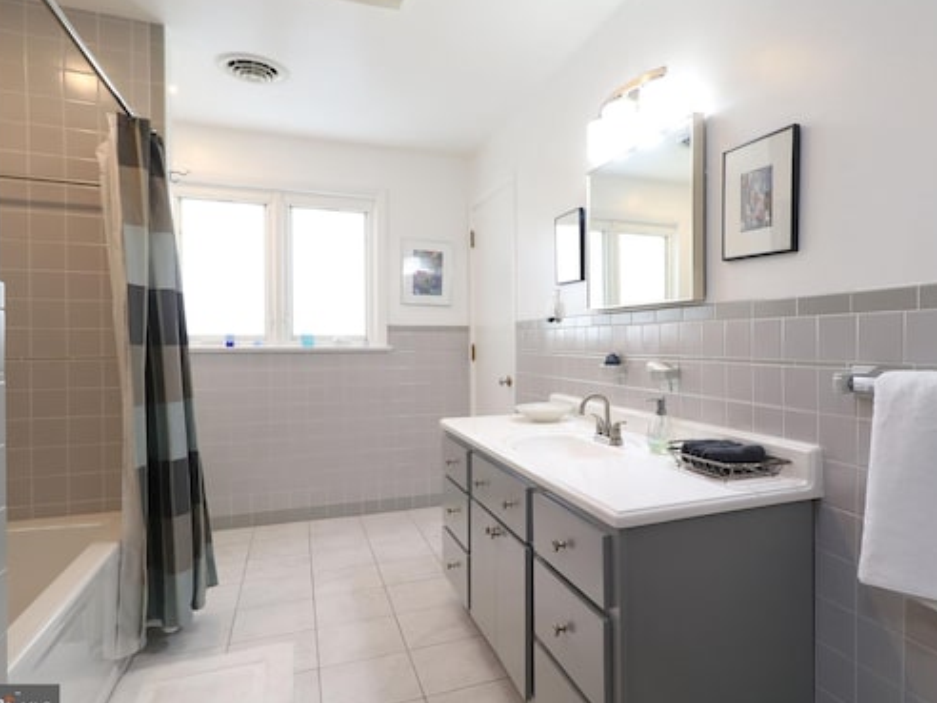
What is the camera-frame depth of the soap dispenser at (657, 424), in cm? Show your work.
Edge pixels: (658, 397), (658, 453)
True span parallel to the image plane ≈ 18.8 cm
Apparent span = 453 - 397 = 56 px
Focal length ≈ 540 px
Distance from the camera = focal length * true span / apparent span = 540 * 18.8 / 56 = 181.3 cm
